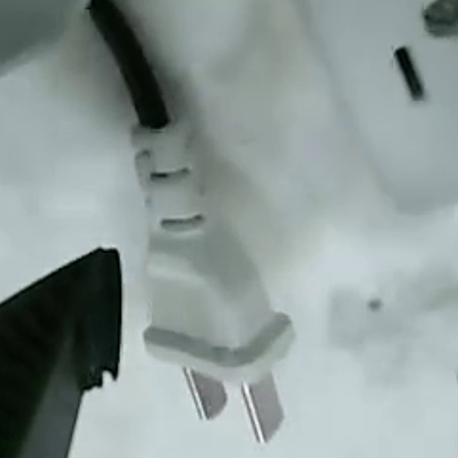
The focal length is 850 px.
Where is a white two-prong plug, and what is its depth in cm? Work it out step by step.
Location: (215, 324)
Edges: (150, 313), (251, 259)
Span in pixels = sqrt((251 - 150)^2 + (313 - 259)^2) = 115 px
True span ≈ 1.9 cm
Depth = focal length * true span / span in pixels = 850 * 1.9 / 115 = 14.0 cm
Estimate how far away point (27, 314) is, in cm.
11.7
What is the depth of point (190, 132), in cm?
12.9
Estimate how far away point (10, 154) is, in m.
0.136
